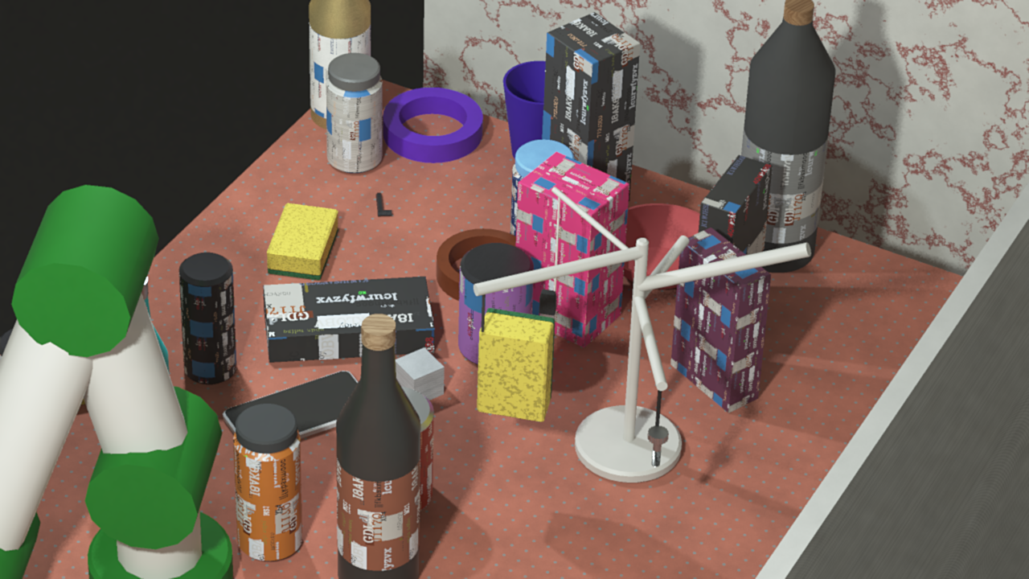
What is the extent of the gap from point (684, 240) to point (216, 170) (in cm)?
185.5

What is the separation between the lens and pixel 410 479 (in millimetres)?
2690

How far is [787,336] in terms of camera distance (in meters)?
3.085

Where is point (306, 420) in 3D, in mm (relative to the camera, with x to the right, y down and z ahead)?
(-205, 129, 2949)

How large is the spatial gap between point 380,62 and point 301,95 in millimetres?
157

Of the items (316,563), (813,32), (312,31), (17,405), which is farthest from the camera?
(312,31)

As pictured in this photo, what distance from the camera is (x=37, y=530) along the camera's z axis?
269.2 centimetres

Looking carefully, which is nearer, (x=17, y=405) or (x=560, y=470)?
(x=17, y=405)

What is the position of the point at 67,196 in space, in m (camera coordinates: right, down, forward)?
(-0.385, -0.080, 2.571)

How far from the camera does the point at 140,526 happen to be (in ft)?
8.749

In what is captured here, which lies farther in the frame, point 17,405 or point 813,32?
point 813,32

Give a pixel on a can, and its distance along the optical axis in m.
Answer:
(207, 318), 2.940 m

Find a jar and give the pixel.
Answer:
[268,482]

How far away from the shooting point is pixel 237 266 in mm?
3149

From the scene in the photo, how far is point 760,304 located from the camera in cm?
292.1

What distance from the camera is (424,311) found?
119.91 inches

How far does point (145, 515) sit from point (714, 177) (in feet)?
3.550

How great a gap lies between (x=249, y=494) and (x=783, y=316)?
657mm

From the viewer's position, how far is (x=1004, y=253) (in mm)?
2675
